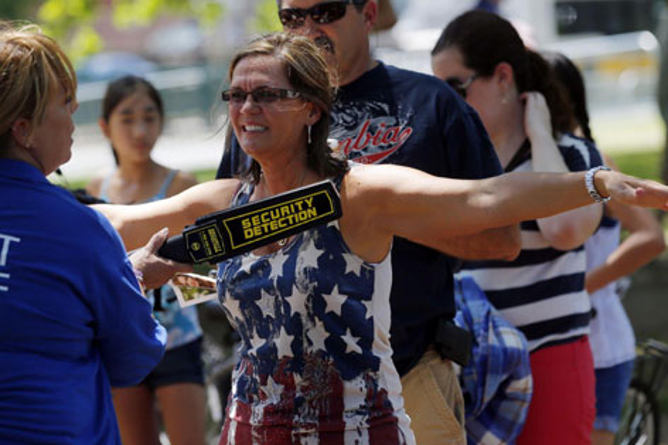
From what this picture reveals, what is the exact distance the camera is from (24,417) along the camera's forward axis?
510 cm

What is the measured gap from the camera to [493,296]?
8.41 meters

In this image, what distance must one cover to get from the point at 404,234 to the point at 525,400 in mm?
2143

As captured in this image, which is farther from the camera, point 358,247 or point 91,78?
point 91,78

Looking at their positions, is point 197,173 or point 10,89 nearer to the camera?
point 10,89

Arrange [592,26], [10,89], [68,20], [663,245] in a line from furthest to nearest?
[592,26] > [68,20] > [663,245] > [10,89]

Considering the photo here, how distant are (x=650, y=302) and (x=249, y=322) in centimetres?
1514

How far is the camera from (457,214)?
5712 millimetres

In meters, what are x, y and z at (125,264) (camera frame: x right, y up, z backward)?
(-0.47, -0.09, -5.46)

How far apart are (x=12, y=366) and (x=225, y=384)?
25.8 feet

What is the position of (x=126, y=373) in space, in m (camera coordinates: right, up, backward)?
(-0.48, -0.35, -5.66)

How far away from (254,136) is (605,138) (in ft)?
147

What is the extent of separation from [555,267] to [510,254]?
143 cm

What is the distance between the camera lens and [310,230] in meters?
5.78

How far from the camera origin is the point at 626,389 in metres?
9.51

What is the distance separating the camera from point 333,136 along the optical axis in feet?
23.8

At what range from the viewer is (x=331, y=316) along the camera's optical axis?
575cm

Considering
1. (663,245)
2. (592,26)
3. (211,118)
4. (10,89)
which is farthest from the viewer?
(592,26)

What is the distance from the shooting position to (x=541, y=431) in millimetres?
8059

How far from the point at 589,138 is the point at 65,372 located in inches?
168

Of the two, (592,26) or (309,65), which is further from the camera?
(592,26)

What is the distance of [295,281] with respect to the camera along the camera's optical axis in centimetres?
573

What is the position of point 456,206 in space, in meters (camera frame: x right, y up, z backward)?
(0.29, 0.04, -5.70)
